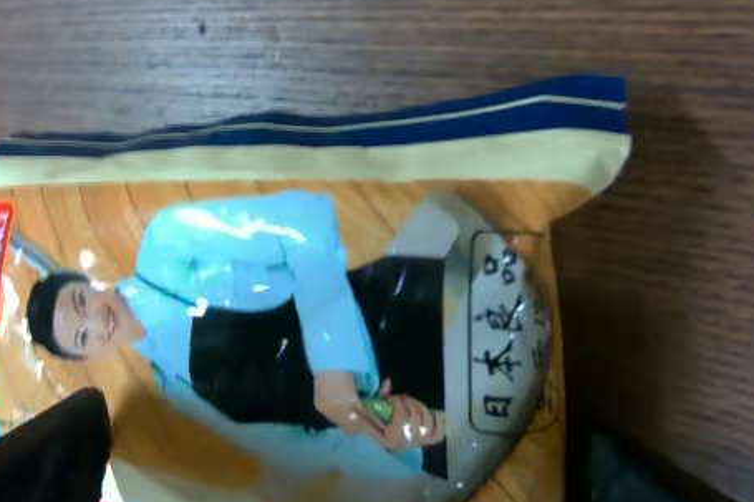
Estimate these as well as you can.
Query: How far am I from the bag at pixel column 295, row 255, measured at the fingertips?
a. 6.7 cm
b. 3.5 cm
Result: b
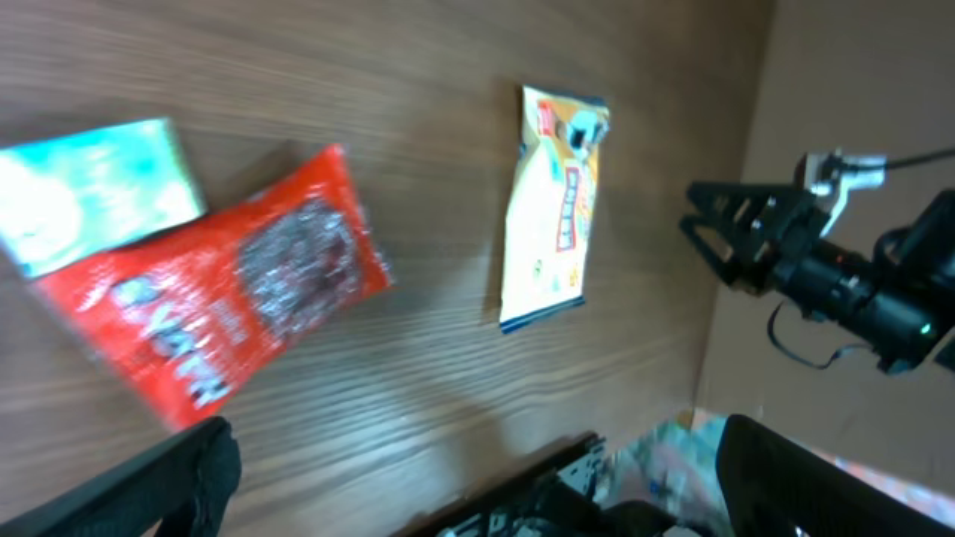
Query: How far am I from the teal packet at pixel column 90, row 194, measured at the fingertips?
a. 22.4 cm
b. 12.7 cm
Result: a
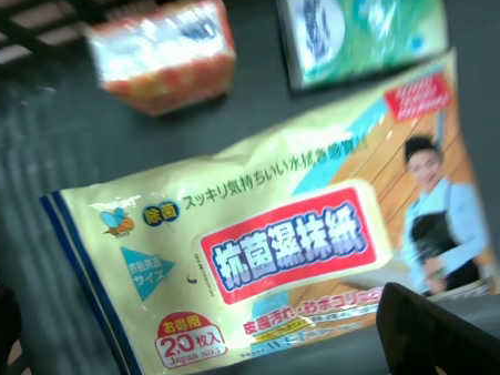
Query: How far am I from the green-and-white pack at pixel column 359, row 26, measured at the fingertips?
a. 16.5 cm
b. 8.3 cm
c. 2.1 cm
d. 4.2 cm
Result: a
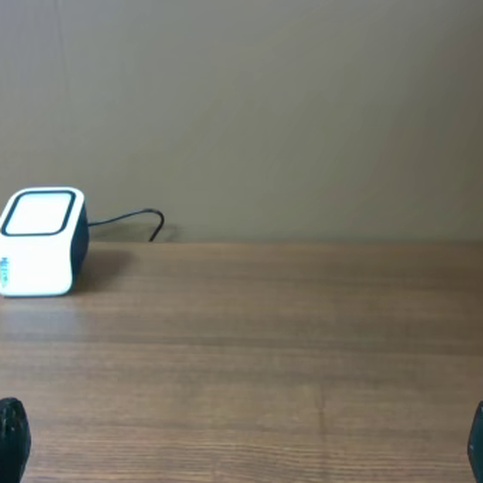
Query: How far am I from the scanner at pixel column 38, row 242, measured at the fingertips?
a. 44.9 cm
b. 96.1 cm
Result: a
